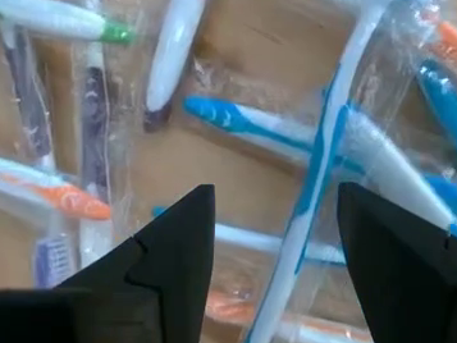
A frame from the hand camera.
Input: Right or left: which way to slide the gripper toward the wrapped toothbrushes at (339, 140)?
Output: right
